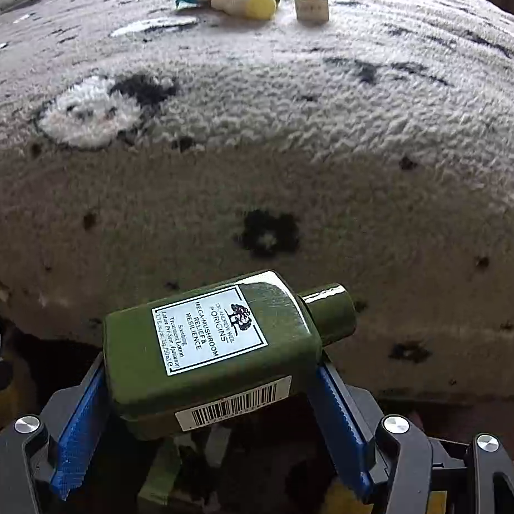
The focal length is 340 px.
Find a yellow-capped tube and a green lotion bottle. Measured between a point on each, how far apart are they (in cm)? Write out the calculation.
Yellow-capped tube: pixel (246, 4), depth ≈ 26.0 cm
Green lotion bottle: pixel (215, 346), depth ≈ 9.6 cm
Offset across the image ≈ 28.6 cm
Depth offset = 26.0 - 9.6 = 16.4 cm
Distance = √(offset across the image² + depth offset²) = √(28.6² + 16.4²) = 33.0 cm
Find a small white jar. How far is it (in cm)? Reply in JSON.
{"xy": [311, 8], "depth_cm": 24.3}
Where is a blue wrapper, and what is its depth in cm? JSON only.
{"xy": [190, 0], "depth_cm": 30.7}
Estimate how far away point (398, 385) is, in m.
0.226
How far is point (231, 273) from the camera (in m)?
0.178
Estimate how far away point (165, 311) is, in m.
0.107
